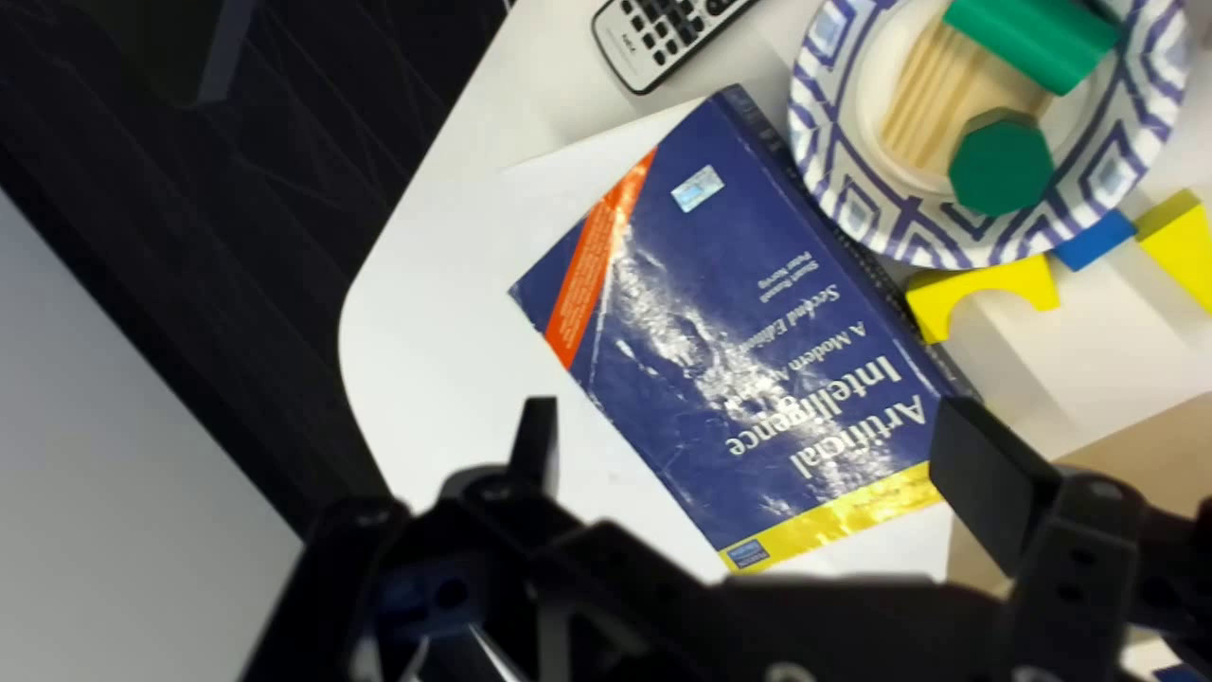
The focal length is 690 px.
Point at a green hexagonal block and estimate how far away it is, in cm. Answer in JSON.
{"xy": [1002, 169], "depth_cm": 28.8}
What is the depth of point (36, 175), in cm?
228.7
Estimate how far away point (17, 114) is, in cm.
218.5
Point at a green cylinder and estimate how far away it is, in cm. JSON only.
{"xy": [1037, 44], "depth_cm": 28.2}
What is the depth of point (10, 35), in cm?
203.8
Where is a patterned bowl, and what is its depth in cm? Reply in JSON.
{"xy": [852, 213], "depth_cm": 33.4}
